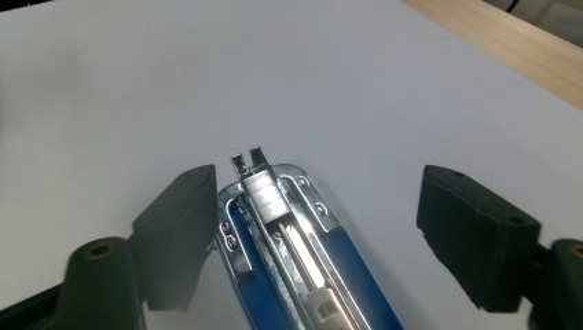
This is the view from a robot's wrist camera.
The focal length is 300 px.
Prompt: Am I right that the point at (498, 114) is closer to the camera than the point at (531, 77), or not?
a. Yes
b. No
Response: a

Prompt: From this vantage point, how far off is the point at (285, 198)?
a. 12.7 centimeters
b. 8.0 centimeters
Response: a

Prompt: please estimate depth for the point at (417, 63)
a. 83.9 centimeters
b. 22.4 centimeters
c. 43.4 centimeters
d. 162.4 centimeters
Response: b

Prompt: Which is the closer of the two, the point at (479, 87) or the point at (51, 271)?
a. the point at (479, 87)
b. the point at (51, 271)
Response: b

